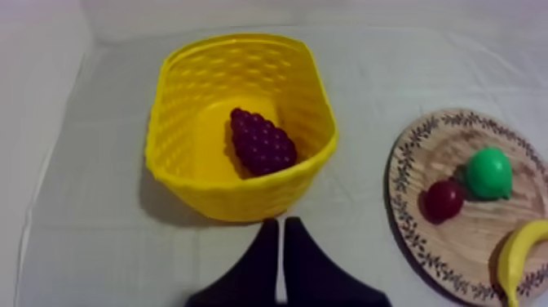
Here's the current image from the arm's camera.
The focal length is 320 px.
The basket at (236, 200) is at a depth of 0.295 m.
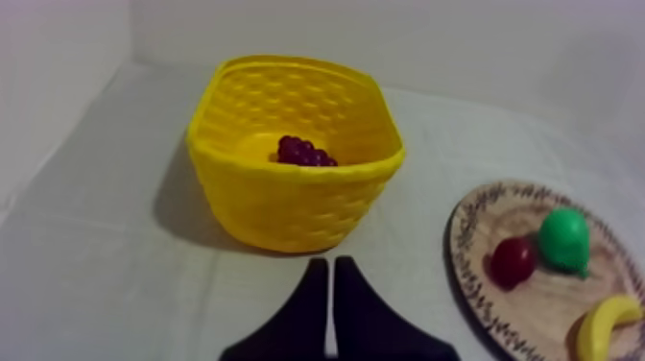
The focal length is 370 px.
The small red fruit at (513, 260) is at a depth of 0.337 m.
